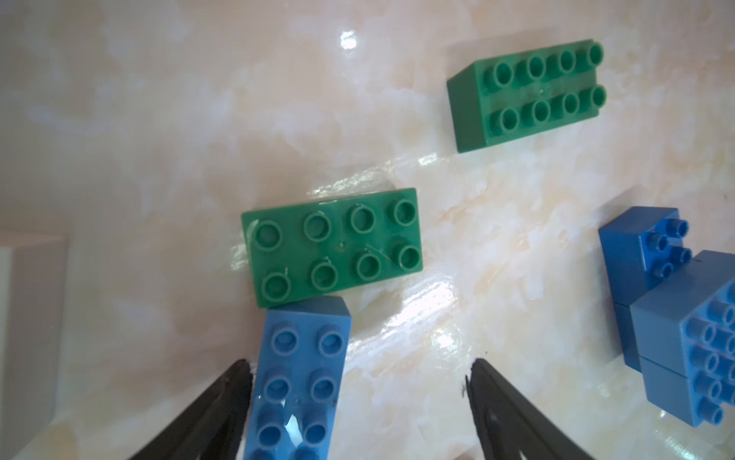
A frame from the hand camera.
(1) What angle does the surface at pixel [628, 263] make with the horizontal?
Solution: 89°
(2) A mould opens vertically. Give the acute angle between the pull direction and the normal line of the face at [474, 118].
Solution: 85°
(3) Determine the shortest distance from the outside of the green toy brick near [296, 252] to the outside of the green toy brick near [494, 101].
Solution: 3.6 centimeters
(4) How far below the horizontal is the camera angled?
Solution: 72°
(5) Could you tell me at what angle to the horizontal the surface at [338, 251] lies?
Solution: 1°
